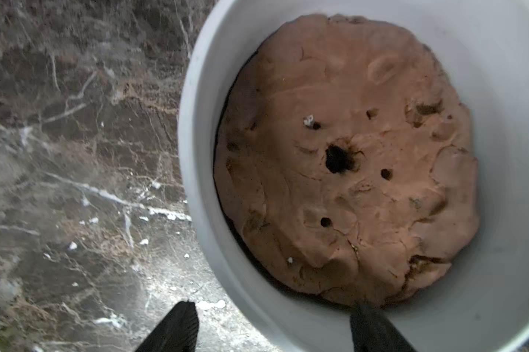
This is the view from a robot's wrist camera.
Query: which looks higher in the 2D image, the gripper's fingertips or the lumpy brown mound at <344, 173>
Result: the lumpy brown mound at <344, 173>
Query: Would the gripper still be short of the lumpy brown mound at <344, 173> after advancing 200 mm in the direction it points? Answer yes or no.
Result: no
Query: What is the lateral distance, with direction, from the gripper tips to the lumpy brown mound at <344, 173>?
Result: right 44 mm
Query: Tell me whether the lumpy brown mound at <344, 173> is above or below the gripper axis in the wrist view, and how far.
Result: up 17 mm
